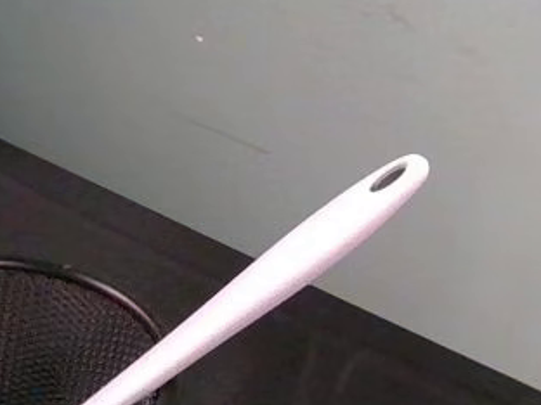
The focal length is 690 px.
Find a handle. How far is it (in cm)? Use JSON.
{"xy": [342, 225], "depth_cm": 16.8}
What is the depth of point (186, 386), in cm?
33.0
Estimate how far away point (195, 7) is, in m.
0.721
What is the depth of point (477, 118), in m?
0.673
